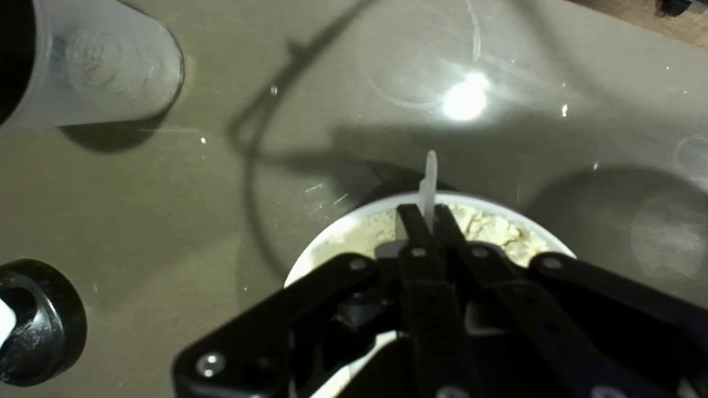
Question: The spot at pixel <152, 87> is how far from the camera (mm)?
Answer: 268 mm

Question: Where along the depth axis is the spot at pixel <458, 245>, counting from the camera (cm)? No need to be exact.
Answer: 14 cm

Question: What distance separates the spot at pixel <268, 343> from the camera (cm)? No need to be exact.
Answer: 9 cm

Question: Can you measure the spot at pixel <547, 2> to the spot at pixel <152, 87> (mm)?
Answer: 236 mm

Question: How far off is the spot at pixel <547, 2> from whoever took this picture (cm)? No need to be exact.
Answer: 24 cm

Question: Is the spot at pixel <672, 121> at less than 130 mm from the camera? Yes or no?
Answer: No

